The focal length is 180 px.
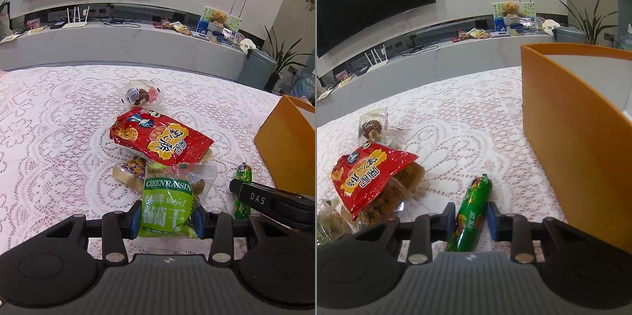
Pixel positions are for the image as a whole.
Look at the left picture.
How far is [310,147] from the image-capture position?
7.32 inches

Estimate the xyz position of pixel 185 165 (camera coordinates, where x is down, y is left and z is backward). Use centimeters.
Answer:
(0.7, -2.5, -15.9)

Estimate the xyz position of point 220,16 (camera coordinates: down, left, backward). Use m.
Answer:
(-1.243, -0.523, -1.147)

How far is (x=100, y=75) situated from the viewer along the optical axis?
0.367 m

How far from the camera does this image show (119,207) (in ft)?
0.646

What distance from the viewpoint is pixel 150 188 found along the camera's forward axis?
13.5 centimetres

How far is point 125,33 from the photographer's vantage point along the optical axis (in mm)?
1114

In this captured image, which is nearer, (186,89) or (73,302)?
(73,302)

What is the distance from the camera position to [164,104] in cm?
33.1

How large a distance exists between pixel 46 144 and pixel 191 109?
0.264m

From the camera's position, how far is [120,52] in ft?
4.079

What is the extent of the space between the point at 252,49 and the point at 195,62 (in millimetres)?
522

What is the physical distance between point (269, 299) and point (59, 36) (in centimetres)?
161.7

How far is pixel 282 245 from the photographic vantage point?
0.176ft

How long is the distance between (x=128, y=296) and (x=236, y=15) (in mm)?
1902

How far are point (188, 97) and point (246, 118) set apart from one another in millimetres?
140

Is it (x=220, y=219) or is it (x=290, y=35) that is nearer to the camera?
(x=220, y=219)

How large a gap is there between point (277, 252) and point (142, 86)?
0.884ft

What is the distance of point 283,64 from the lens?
1.338 metres

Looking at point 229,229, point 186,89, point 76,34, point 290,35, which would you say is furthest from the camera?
point 290,35

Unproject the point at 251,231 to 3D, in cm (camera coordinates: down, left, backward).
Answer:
(3.8, -4.8, -7.8)

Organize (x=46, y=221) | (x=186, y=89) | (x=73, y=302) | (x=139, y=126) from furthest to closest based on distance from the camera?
(x=186, y=89) → (x=139, y=126) → (x=46, y=221) → (x=73, y=302)
